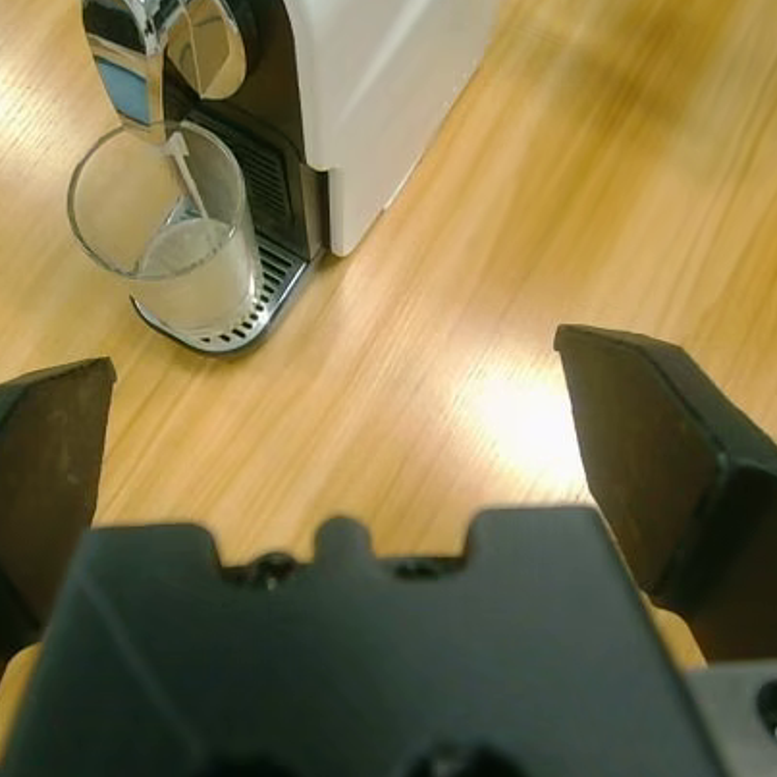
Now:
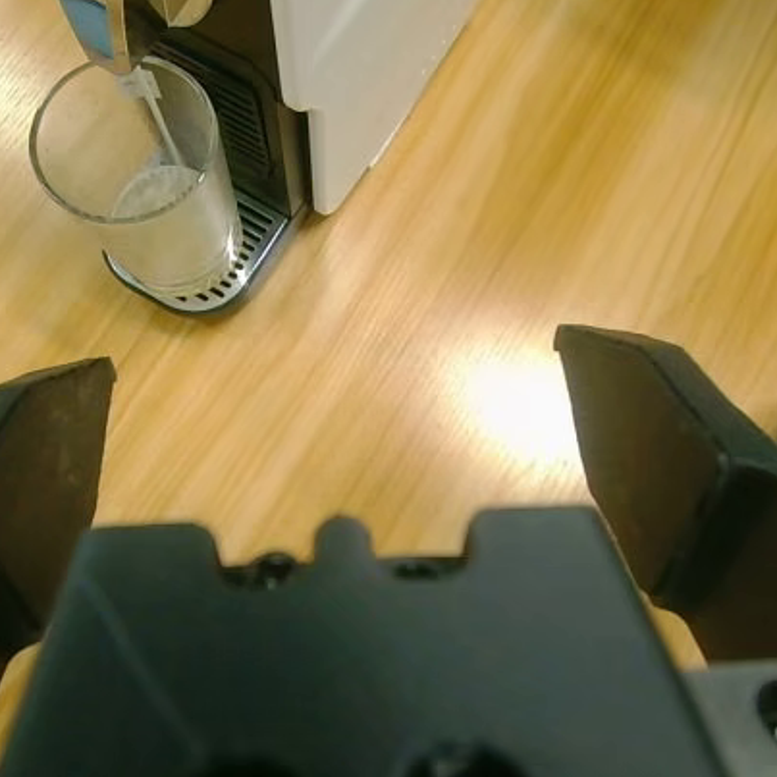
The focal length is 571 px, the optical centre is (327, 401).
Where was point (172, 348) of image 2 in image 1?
[194, 385]
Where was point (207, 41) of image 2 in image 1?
[238, 110]
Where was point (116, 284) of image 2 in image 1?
[142, 325]
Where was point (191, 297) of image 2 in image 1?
[214, 339]
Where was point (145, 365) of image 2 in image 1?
[168, 402]
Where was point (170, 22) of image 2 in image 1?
[203, 92]
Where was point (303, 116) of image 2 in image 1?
[324, 175]
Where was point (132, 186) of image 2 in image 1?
[157, 231]
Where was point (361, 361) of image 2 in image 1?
[377, 397]
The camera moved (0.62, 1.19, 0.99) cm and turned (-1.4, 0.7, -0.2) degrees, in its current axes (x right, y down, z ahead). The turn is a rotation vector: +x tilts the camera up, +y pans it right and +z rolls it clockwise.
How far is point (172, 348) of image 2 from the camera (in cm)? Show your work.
In image 1: (194, 385)
Lens distortion: small
Without the rotation = (194, 385) rotated by (1.4, -0.7, 0.2) degrees = (187, 370)
Shift in y = 370 - 348 = 22 px
Pixels from centre = 370 - 401 = -31 px
Depth = (focal length * move down - pixels from centre * move ahead) / shift = (571 * 1.19 - (-31) * 0.99) / 22 = (679.49 - (-30.69)) / 22 = 710.18 / 22 = 32.3 cm
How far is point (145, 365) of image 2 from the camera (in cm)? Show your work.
In image 1: (168, 402)
Lens distortion: small
Without the rotation = (168, 402) rotated by (1.4, -0.7, 0.2) degrees = (160, 387)
Shift in y = 387 - 365 = 22 px
Pixels from centre = 387 - 401 = -14 px
Depth = (focal length * move down - pixels from centre * move ahead) / shift = (571 * 1.19 - (-14) * 0.99) / 22 = (679.49 - (-13.86)) / 22 = 693.35 / 22 = 31.5 cm
